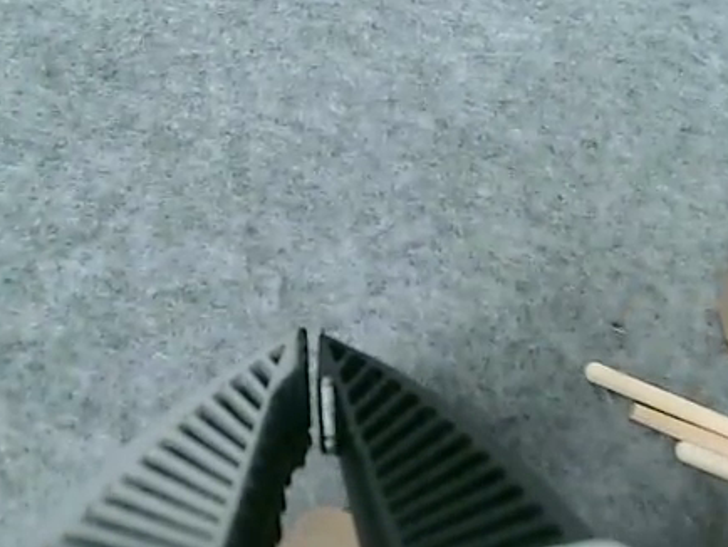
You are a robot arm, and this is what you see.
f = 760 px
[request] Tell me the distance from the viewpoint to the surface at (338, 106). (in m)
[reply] 0.254 metres
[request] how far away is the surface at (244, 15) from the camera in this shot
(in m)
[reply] 0.268 metres
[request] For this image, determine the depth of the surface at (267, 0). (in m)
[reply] 0.273 metres
